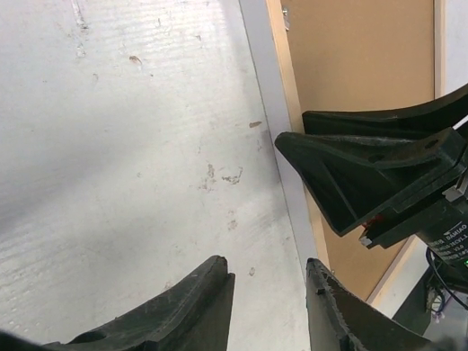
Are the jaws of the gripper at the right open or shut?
Partly open
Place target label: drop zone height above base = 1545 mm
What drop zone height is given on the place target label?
The drop zone height is 1545 mm above base.
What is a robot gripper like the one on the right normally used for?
It's used for grasping and moving objects.
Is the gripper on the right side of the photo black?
Yes, the gripper on the right is black.
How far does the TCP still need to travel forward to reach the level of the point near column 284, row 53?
The point near column 284, row 53: 0.163 m.
